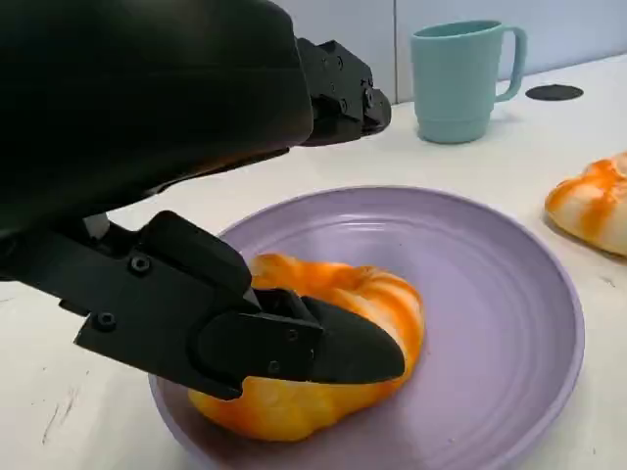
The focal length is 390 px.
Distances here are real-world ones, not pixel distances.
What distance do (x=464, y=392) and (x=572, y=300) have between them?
0.061 m

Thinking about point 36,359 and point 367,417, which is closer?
point 367,417

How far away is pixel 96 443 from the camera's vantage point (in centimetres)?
16.6

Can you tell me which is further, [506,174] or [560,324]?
[506,174]

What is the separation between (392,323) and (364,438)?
0.046 m

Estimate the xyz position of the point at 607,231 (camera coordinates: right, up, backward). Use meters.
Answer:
(0.157, 0.003, -0.208)

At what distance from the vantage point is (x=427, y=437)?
0.146 m

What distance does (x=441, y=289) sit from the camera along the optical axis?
0.689ft

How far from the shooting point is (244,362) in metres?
0.097

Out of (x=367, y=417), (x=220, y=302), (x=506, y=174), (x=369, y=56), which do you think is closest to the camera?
(x=220, y=302)

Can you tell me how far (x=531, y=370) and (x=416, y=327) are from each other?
5.0 centimetres

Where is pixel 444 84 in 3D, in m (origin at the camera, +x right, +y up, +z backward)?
(0.108, 0.131, -0.330)

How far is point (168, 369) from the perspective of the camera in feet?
0.290

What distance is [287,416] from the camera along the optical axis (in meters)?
0.139

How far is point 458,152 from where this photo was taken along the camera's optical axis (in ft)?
1.134

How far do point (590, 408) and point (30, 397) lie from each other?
25.5 centimetres

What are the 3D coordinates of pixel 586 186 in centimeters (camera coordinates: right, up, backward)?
(15.8, 3.0, -22.6)

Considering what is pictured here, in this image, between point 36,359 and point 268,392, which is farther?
point 36,359

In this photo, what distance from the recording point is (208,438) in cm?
14.5

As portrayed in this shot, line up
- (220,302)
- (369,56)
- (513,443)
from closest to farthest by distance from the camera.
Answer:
(220,302) → (513,443) → (369,56)

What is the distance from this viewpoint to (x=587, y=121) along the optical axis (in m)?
0.358

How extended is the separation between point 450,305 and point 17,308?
273mm

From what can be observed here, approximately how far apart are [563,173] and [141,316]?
12.25 inches
